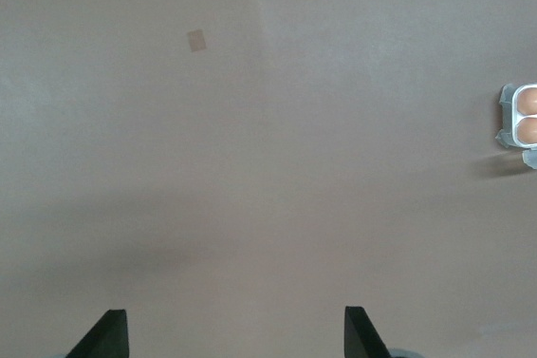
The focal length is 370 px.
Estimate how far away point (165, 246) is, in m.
0.610
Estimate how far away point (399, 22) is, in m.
0.569
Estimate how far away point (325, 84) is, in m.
0.579
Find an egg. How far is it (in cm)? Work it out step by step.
Position in the image: (533, 100)
Edge pixels: (534, 87), (534, 114)
Span in the image = 114 - 87 = 27 px
Real span ≈ 4.0 cm
Distance = focal length · real span / span in the image = 370 · 4.0 / 27 = 54.8 cm
